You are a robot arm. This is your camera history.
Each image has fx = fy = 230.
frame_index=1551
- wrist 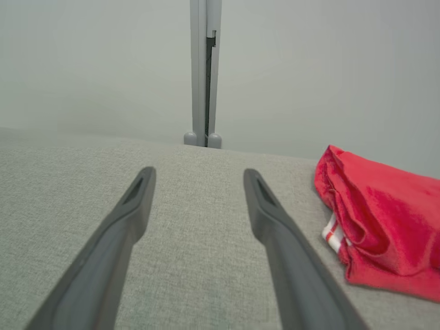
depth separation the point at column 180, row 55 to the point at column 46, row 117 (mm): 152
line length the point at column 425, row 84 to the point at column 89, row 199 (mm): 671
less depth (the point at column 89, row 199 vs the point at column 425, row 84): point at column 89, row 199
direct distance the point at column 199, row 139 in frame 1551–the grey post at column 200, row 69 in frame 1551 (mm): 190
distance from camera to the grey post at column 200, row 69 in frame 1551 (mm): 535
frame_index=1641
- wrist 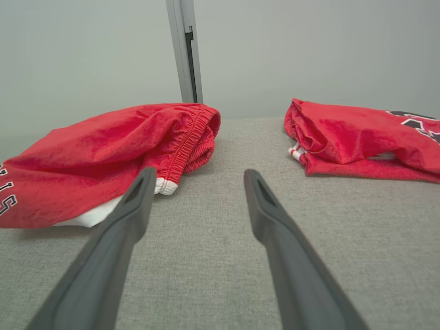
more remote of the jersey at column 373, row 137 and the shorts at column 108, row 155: jersey
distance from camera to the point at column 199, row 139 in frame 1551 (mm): 641
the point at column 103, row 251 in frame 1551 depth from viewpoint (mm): 62
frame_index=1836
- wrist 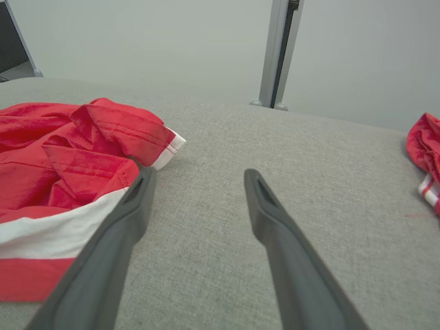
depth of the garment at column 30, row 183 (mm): 164
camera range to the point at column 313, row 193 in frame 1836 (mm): 212
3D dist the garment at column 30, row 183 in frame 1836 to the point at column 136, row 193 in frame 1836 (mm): 139
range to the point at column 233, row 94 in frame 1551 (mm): 560
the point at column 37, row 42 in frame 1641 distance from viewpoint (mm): 577
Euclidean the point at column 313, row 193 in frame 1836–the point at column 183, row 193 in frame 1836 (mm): 120
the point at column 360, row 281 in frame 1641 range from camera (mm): 166
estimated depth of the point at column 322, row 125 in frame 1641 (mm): 304
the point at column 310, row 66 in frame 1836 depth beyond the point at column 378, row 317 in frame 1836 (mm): 413
